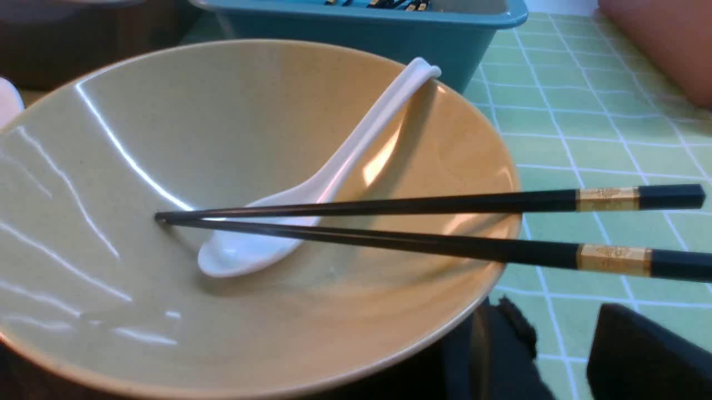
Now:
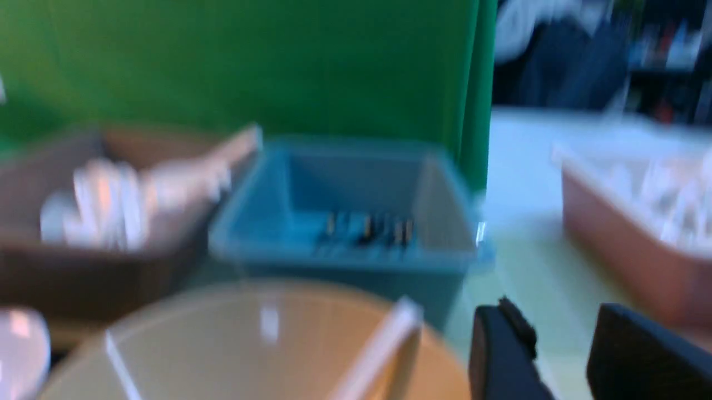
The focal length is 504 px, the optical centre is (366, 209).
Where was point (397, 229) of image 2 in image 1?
[409, 5]
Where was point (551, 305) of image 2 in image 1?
[576, 85]
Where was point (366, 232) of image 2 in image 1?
[373, 3]
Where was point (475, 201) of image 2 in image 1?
out of view
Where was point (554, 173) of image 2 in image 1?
out of view
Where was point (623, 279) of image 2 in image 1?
[658, 61]
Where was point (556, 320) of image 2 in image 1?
[579, 100]
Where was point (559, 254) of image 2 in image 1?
[591, 34]
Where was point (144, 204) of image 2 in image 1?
out of view
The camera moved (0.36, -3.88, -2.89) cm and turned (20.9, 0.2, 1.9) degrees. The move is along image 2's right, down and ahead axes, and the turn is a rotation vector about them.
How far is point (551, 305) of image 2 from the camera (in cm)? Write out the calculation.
In image 1: (576, 85)
Lens distortion: small
Corrected for the turn = (576, 85) rotated by (-20.9, -0.2, -1.9) degrees = (568, 265)
Disparity in y = 265 - 305 = -40 px
Pixels from centre = 265 - 209 = 56 px
Depth = (focal length * move down - pixels from centre * move ahead) / disparity = (504 * (-3.88) - 56 * (-2.89)) / (-40) = (-1955.52 - (-161.84)) / (-40) = -1793.68 / (-40) = 44.8 cm
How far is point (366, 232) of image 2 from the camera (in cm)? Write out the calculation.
In image 1: (373, 3)
Lens distortion: small
Corrected for the turn = (373, 3) rotated by (-20.9, -0.2, -1.9) degrees = (367, 197)
Disparity in y = 197 - 232 = -35 px
Pixels from centre = 197 - 209 = -12 px
Depth = (focal length * move down - pixels from centre * move ahead) / disparity = (504 * (-3.88) - (-12) * (-2.89)) / (-35) = (-1955.52 - 34.68) / (-35) = -1990.2 / (-35) = 56.9 cm
